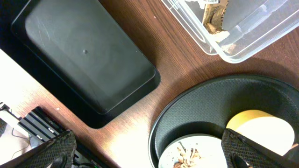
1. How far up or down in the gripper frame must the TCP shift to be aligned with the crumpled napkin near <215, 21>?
5.7 cm up.
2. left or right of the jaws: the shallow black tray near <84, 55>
Left.
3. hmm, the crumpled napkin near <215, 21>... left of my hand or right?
Right.
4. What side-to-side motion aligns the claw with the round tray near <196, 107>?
10.1 cm to the right.
